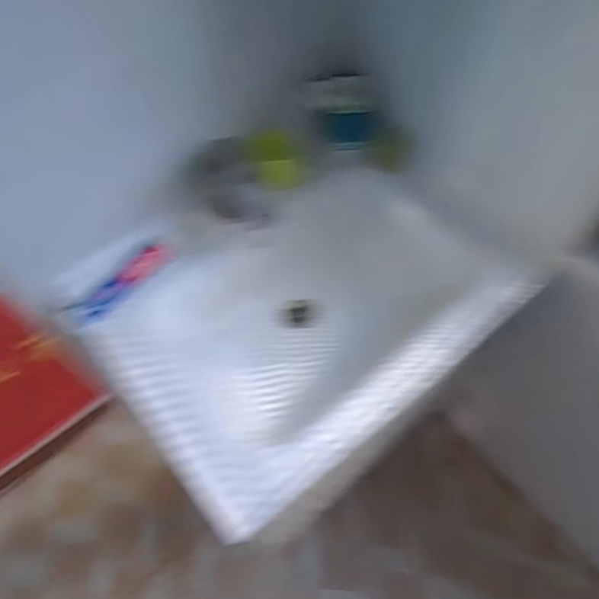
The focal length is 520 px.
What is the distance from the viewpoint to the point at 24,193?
71.4 cm

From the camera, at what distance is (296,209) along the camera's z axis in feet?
2.951

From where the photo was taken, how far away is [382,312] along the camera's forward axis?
0.930 meters

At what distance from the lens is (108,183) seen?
2.646ft

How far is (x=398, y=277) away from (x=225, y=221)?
0.320 metres

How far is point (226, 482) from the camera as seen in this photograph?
0.617 m

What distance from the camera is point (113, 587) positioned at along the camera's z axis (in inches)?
48.36

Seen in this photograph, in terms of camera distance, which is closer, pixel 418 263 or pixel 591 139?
pixel 591 139

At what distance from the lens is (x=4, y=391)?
4.811 ft

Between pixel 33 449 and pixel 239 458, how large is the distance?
3.406ft

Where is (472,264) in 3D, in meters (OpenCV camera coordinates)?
(0.288, -0.059, 0.865)

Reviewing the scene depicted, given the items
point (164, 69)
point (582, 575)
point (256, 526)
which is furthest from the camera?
point (582, 575)

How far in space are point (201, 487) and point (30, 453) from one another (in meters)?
1.009

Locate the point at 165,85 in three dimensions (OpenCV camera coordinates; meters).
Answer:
(-0.217, -0.346, 0.839)

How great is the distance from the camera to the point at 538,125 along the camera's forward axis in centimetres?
78.1

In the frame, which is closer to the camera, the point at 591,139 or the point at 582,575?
the point at 591,139

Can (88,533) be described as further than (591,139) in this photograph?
Yes

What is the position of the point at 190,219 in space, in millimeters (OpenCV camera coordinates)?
(-168, -124, 801)

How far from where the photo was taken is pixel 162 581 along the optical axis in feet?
4.018

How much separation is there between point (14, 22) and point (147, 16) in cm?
19.5

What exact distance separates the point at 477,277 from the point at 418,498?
726 millimetres

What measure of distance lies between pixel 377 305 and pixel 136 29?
0.594m

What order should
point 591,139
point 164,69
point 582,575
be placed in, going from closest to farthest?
point 591,139
point 164,69
point 582,575
